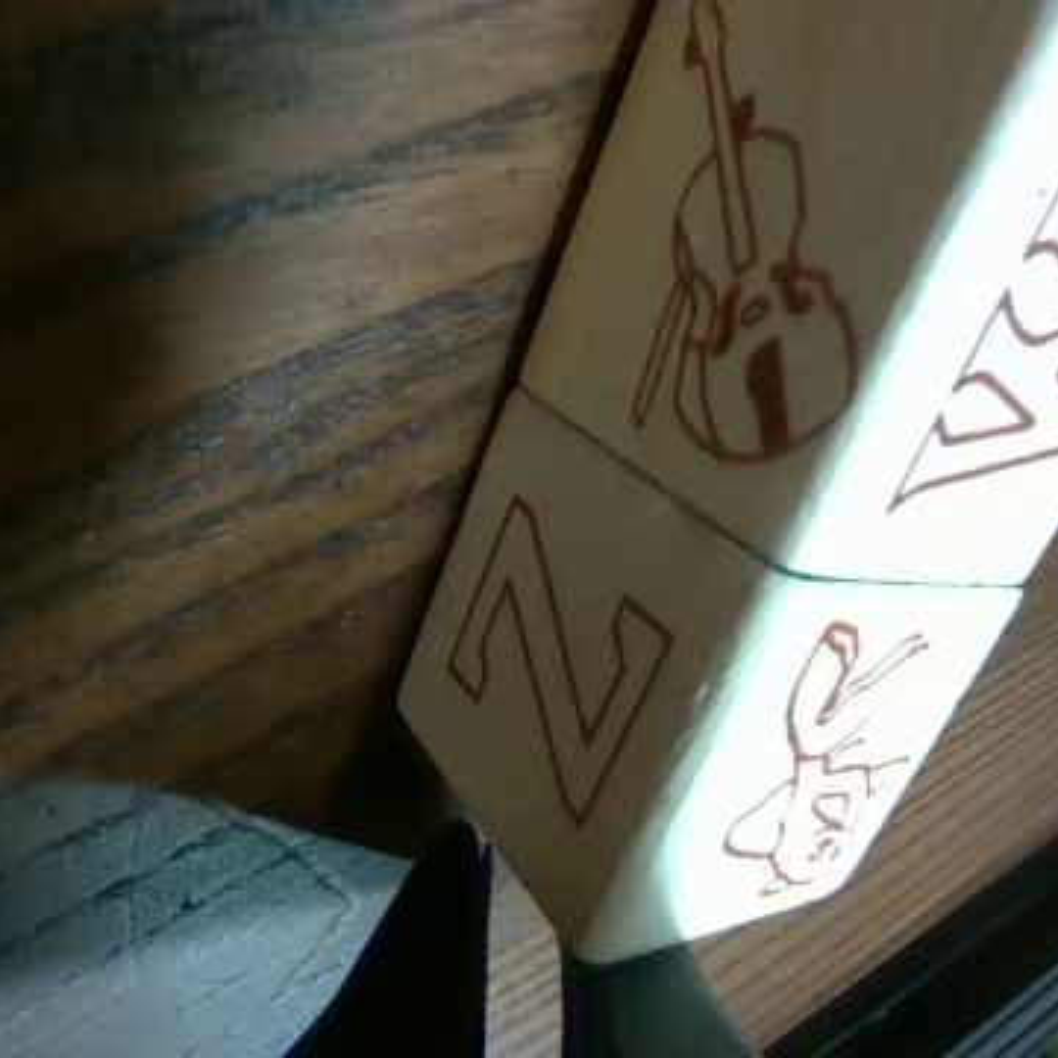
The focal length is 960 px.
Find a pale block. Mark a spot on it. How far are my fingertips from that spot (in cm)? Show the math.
Where the fingertips would meet: pixel (499, 868), depth ≈ 9.5 cm
Pale block: pixel (677, 706), depth ≈ 5.8 cm
Ahead = object depth - fingertip depth = 5.8 - 9.5 = -3.7 cm
Right of the fingertips ≈ 1.1 cm
Down from the fingertips ≈ -2.3 cm
Distance = √(ahead² + right² + down²) = √((-3.7)² + 1.1² + (-2.3)²) = 4.5 cm
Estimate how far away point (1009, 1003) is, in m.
0.196
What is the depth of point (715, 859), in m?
0.064
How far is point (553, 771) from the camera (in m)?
0.065
